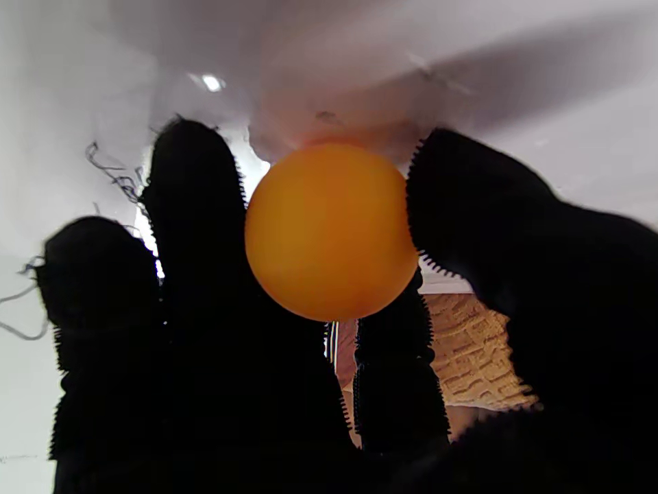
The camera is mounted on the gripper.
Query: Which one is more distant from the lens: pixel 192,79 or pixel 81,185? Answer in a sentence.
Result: As for pixel 192,79 and pixel 81,185, the farther away is pixel 81,185.
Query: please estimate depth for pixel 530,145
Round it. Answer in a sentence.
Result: Along the camera's viewing axis, pixel 530,145 is 9 cm out.
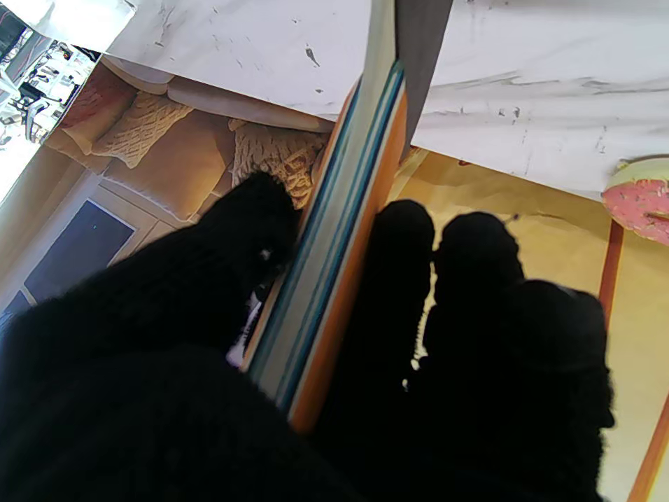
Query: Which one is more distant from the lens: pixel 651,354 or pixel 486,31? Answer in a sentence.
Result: As for pixel 651,354 and pixel 486,31, the farther away is pixel 651,354.
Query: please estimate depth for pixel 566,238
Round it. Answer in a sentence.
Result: Along the camera's viewing axis, pixel 566,238 is 41 cm out.
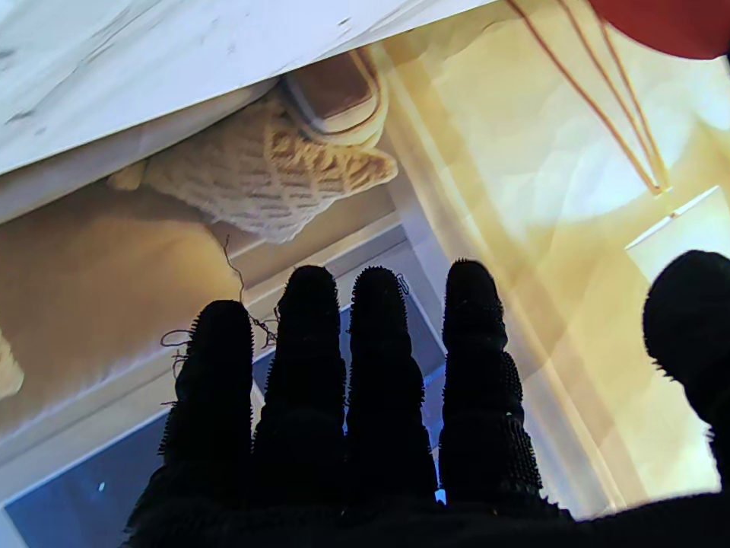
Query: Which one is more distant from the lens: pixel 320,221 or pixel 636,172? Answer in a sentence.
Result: As for pixel 320,221 and pixel 636,172, the farther away is pixel 636,172.
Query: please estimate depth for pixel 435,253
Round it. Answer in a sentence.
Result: Along the camera's viewing axis, pixel 435,253 is 54 cm out.
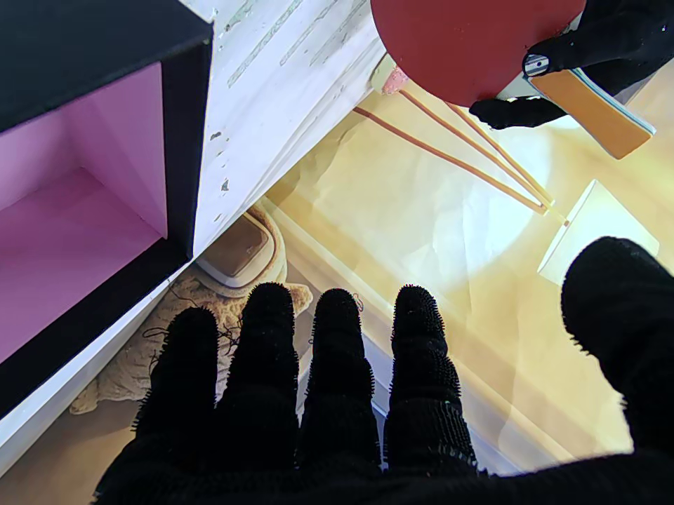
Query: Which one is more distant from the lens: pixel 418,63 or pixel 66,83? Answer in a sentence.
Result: As for pixel 418,63 and pixel 66,83, the farther away is pixel 418,63.
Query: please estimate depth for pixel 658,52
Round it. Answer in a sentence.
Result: Along the camera's viewing axis, pixel 658,52 is 26 cm out.
